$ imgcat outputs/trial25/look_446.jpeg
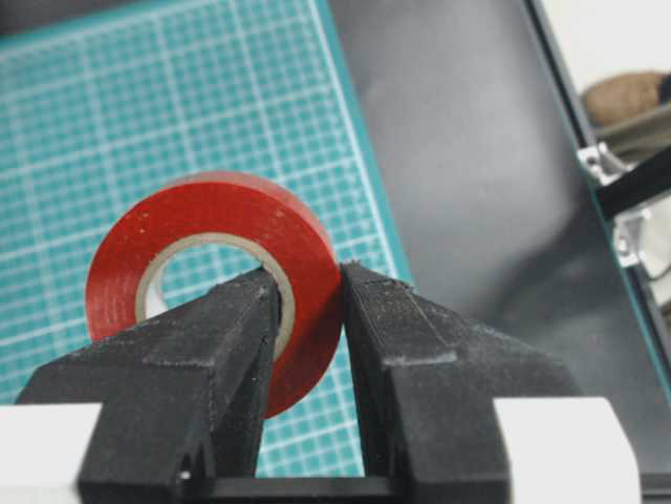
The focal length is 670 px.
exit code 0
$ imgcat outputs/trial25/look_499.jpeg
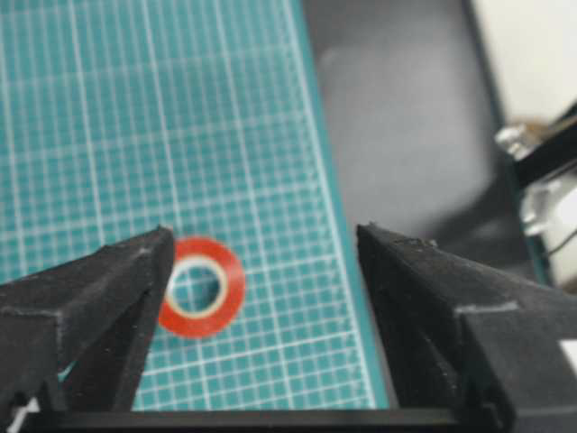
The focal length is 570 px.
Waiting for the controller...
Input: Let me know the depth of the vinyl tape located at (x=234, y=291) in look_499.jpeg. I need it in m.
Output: It's roughly 0.35 metres from the lens.
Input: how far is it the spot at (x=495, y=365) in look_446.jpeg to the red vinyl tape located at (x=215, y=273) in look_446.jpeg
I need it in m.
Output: approx 0.32 metres
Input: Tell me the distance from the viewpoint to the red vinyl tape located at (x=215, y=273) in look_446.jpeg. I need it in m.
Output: About 0.40 metres from the camera.
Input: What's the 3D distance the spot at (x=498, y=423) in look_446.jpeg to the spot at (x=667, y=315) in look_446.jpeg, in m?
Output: Estimated: 0.38 metres.
